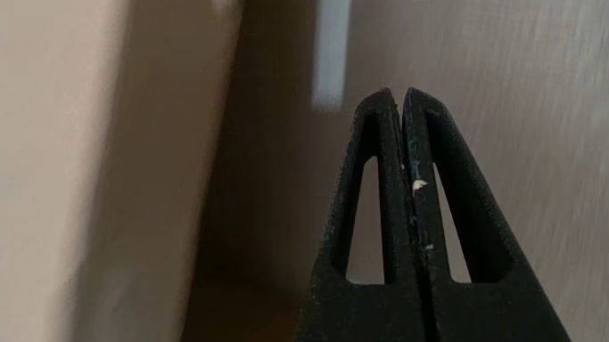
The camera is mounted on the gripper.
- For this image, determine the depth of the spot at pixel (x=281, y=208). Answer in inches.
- Approximately 10.1 inches.
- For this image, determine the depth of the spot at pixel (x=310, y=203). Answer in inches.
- Approximately 9.7 inches.
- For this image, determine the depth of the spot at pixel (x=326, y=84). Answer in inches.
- Approximately 9.0 inches.
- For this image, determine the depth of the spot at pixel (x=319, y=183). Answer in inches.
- Approximately 9.5 inches.
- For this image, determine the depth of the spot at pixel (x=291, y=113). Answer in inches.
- Approximately 9.5 inches.
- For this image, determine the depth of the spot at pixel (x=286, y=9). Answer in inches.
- Approximately 8.9 inches.
